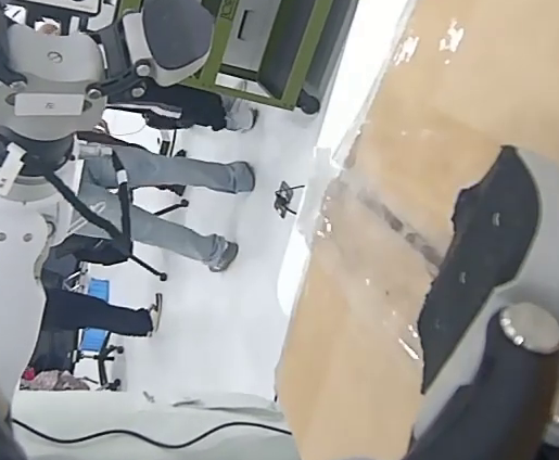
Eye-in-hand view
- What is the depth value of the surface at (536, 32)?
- around 133 millimeters
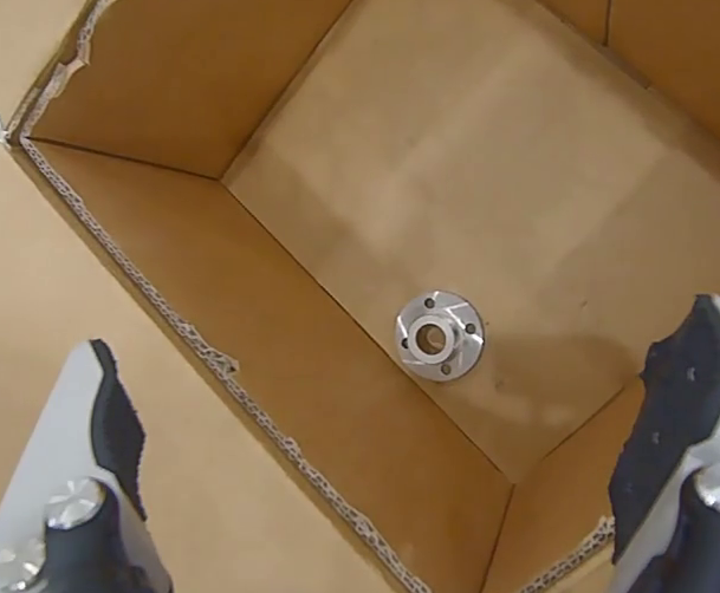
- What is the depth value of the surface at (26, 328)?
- around 258 millimeters
